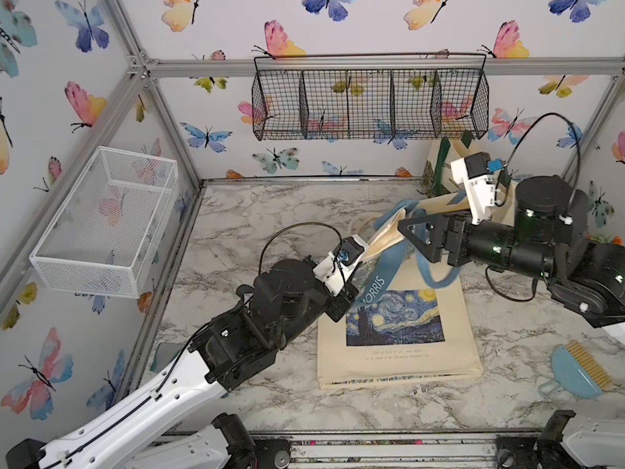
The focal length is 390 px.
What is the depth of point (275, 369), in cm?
86.8
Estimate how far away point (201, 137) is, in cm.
114.0
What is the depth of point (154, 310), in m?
1.012
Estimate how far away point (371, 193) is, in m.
1.211
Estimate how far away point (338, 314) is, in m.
0.602
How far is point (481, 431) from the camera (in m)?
0.802
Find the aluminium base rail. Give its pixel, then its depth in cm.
(526, 459), 74.8 cm
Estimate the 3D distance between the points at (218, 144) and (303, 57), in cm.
39.5
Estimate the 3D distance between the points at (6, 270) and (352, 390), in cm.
64.1
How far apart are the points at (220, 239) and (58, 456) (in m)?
0.730
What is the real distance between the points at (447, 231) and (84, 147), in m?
0.711
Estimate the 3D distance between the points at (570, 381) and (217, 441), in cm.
72.1
